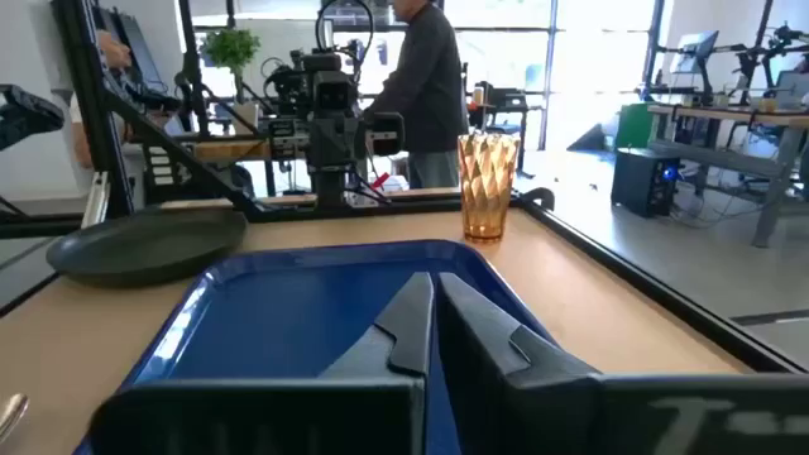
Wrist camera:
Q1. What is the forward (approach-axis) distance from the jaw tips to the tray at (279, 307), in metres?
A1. Around 0.318 m.

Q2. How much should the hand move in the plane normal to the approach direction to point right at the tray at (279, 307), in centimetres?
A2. Left by 15.8 cm; down by 20.3 cm.

